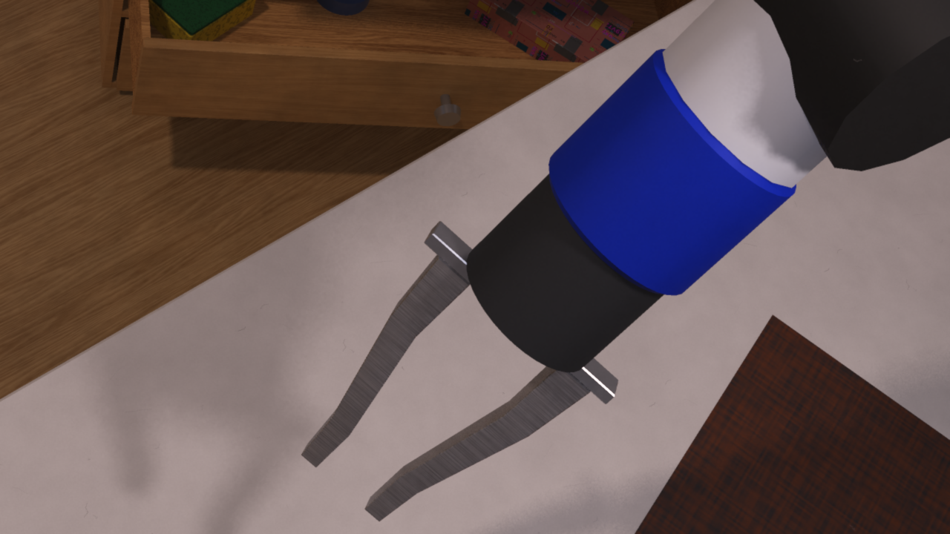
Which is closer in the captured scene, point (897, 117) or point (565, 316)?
point (897, 117)

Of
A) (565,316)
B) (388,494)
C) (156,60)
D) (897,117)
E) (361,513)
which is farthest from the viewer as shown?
(156,60)

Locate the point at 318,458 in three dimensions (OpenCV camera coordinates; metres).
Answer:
(-0.067, 0.082, 0.674)

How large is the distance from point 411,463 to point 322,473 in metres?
0.15

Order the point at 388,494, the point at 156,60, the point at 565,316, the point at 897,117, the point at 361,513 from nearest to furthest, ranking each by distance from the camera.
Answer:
the point at 897,117, the point at 565,316, the point at 388,494, the point at 361,513, the point at 156,60

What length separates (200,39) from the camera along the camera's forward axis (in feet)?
5.21

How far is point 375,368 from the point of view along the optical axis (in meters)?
0.65

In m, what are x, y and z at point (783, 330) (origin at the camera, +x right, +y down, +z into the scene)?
(0.186, 0.038, 0.950)

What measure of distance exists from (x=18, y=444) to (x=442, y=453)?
0.24 m

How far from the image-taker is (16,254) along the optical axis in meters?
1.58

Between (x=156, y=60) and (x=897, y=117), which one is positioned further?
(x=156, y=60)

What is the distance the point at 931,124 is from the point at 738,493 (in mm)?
373

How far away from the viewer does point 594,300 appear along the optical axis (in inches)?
23.16

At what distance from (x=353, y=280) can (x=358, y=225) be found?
1.47 inches

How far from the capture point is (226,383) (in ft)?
2.72

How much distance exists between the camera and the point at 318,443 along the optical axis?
67.1 cm

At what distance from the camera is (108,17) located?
164.3 centimetres

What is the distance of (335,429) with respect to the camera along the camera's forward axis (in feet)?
2.19

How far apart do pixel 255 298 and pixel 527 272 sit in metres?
0.30

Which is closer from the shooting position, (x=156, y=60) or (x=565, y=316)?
(x=565, y=316)

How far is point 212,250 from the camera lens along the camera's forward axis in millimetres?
1645

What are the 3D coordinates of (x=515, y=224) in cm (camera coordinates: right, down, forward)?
(1.6, -1.6, 60.2)

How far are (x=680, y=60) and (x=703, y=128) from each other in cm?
2.8
